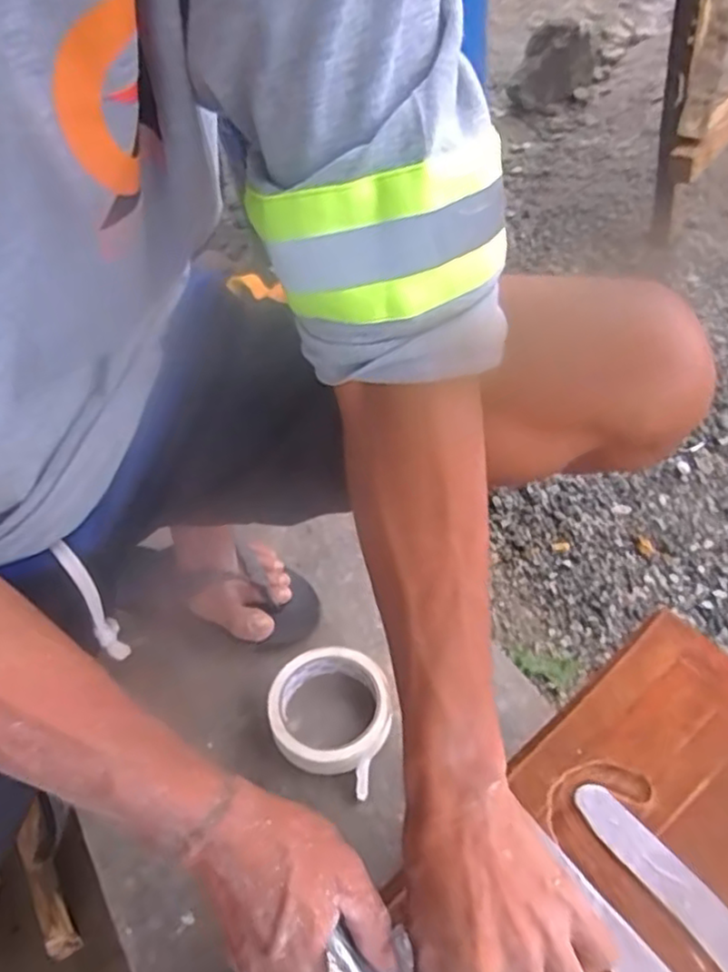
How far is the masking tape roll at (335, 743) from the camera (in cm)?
53.6
